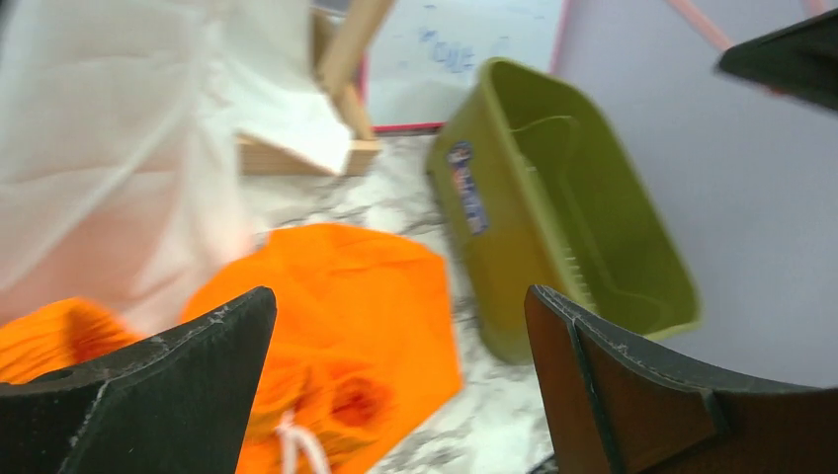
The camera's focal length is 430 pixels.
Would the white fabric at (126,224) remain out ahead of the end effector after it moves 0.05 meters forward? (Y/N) Y.
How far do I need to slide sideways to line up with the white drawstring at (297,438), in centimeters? 6.5 centimeters left.
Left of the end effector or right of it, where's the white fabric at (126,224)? Left.
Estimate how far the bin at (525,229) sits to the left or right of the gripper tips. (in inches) 4.5 inches right.
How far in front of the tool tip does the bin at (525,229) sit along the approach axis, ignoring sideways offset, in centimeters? 21.5 centimeters.
